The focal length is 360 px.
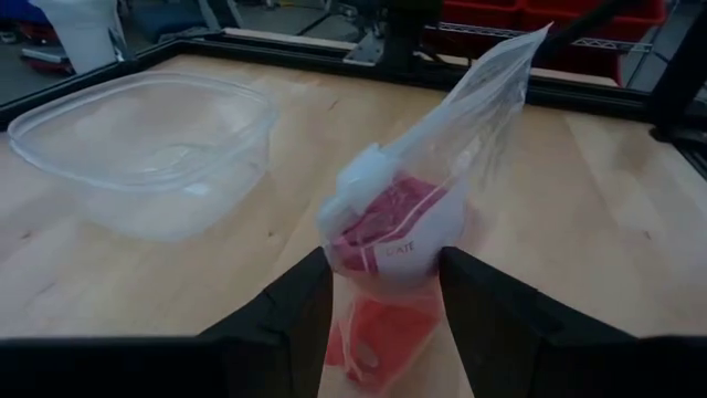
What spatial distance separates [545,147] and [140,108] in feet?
1.575

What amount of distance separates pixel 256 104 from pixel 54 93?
230 millimetres

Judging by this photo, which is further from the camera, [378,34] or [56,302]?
[378,34]

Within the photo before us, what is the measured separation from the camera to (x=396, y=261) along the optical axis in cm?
10.4

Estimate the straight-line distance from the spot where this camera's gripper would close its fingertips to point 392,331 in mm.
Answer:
40

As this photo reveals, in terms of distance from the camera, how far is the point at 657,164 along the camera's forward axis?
1.292 ft

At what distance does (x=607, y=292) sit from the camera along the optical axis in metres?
0.247

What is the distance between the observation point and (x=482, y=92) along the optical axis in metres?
0.118

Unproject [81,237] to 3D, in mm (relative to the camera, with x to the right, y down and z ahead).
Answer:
(-201, 26, 259)

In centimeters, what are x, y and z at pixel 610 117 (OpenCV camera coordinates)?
(35.2, -11.6, 48.9)

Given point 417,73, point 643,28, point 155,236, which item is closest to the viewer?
point 155,236

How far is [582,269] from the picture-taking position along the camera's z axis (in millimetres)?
263

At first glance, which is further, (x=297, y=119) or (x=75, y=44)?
(x=75, y=44)

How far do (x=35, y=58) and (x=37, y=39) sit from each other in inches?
15.53

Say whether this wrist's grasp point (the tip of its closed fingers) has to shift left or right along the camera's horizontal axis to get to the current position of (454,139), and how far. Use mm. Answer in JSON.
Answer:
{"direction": "right", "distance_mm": 21}

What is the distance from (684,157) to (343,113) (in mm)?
402

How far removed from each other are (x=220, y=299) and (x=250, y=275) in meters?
0.024

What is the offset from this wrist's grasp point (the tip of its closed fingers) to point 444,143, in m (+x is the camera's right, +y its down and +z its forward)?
(0.018, -0.037, 0.003)

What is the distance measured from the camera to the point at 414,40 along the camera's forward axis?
0.510 meters

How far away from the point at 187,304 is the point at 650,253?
0.344 metres

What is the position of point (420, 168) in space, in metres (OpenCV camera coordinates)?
(0.019, -0.010, 0.108)

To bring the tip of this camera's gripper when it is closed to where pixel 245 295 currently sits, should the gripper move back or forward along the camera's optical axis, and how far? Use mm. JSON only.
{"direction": "forward", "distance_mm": 118}

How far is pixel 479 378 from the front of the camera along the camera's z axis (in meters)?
0.081

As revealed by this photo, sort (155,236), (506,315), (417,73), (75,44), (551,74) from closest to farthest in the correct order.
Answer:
(506,315) < (155,236) < (417,73) < (551,74) < (75,44)

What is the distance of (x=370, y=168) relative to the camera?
0.335 feet

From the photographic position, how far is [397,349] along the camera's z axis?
14.1 cm

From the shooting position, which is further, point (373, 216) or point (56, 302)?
point (56, 302)
